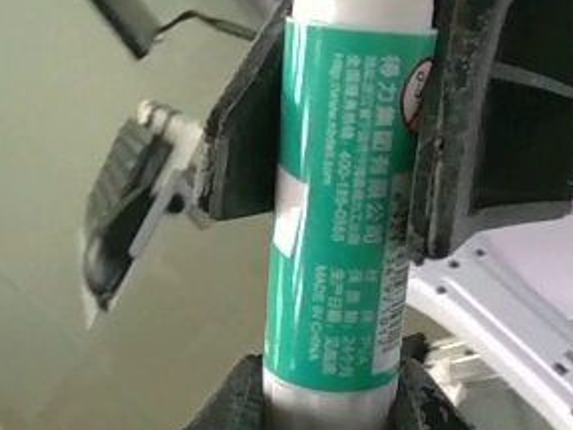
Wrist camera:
[request] How big is the depth gap between point column 16, row 188 and point column 225, row 214? In metres, please.
[reply] 1.206
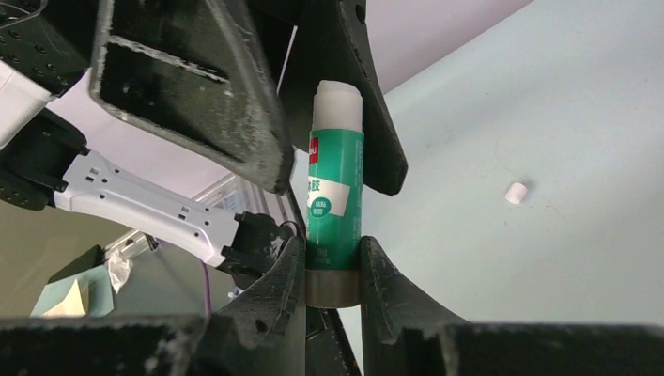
[request] How big is the depth gap between point column 645, row 104 and point column 88, row 375? In metres, please.
[reply] 0.487
